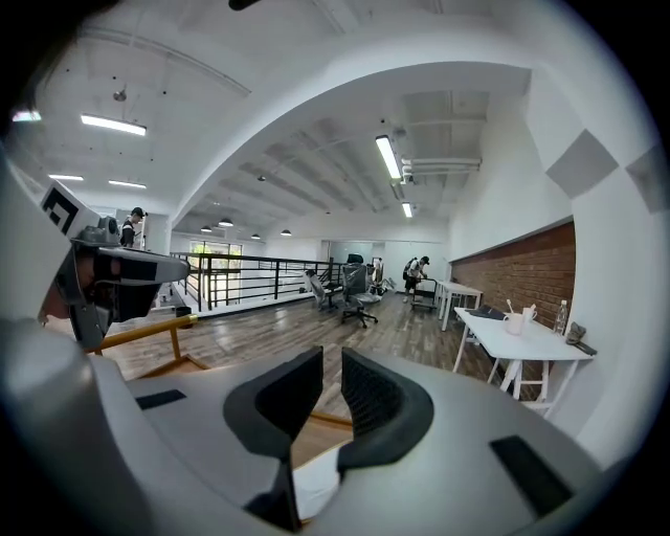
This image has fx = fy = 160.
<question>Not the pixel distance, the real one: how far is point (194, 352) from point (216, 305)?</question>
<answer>about 51.3 in</answer>
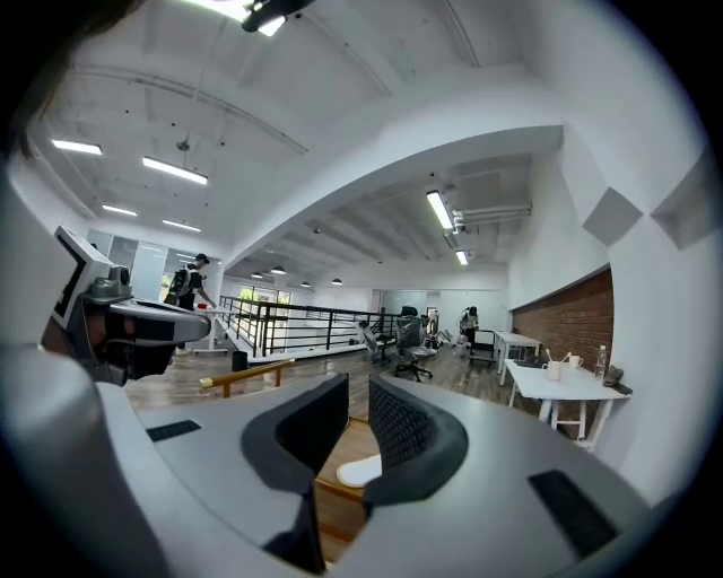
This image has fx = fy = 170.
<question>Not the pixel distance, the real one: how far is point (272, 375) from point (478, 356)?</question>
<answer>about 169.8 in</answer>
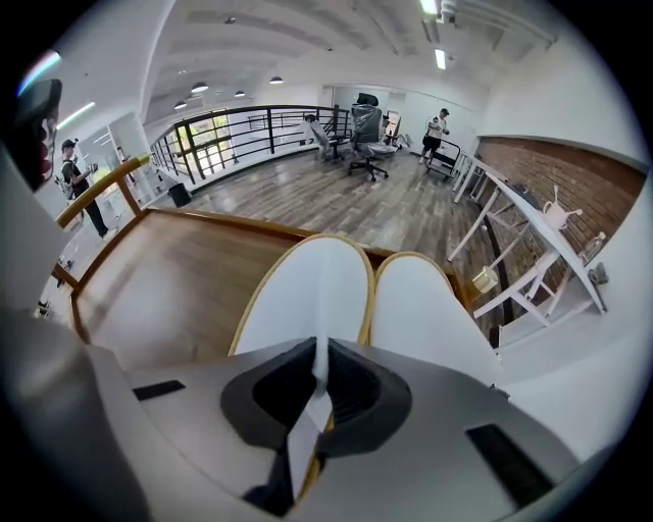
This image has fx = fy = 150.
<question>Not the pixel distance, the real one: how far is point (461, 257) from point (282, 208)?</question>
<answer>about 70.6 in</answer>
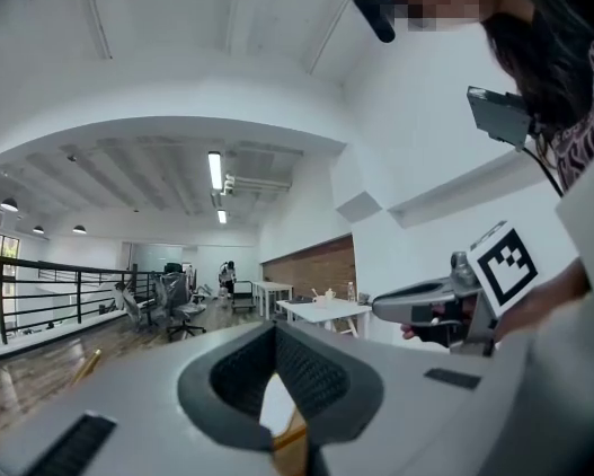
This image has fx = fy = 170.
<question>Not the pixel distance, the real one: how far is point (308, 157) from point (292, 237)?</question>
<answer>about 57.2 in</answer>
